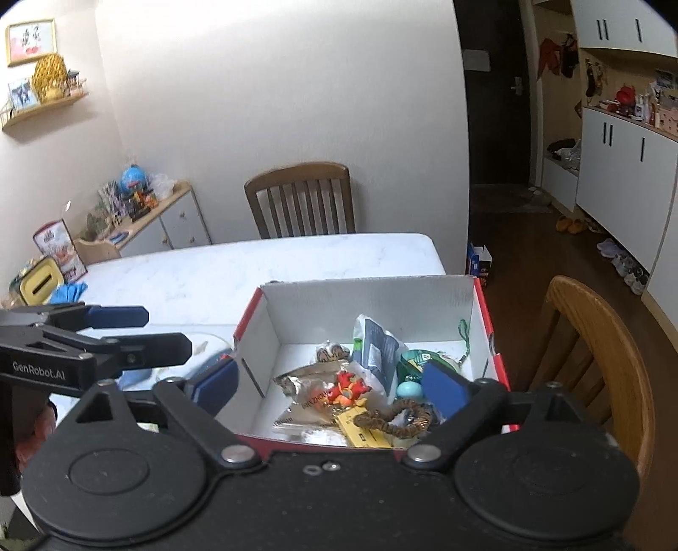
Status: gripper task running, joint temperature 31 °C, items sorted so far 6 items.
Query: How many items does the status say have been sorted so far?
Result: The status says 6 items have been sorted so far.
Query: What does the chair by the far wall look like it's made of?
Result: It looks like it is made of brown wood.
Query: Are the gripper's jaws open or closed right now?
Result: The gripper is open, with its blue-tipped jaws spread well apart.
Query: The grey-blue packet near (x=377, y=352) is how far from the camera?
Result: 34.9 centimetres
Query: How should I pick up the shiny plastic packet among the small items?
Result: Pinch it gently by an edge so the thin plastic doesn't tear or slip.
Query: Can you tell how far the red-edged white cardboard box near (x=369, y=310) is from the camera?
Result: 40.9 centimetres
